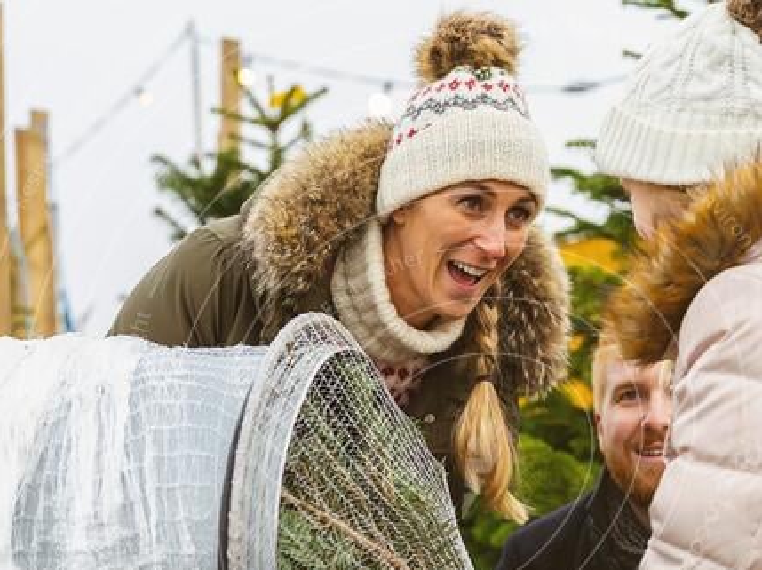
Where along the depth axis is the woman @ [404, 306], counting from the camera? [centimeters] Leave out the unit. 320
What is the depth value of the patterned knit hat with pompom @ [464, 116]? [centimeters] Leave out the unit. 316
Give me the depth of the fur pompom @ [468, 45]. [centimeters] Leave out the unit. 322
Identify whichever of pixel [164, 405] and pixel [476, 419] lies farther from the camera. pixel [476, 419]
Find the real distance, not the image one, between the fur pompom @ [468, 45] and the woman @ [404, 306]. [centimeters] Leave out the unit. 35
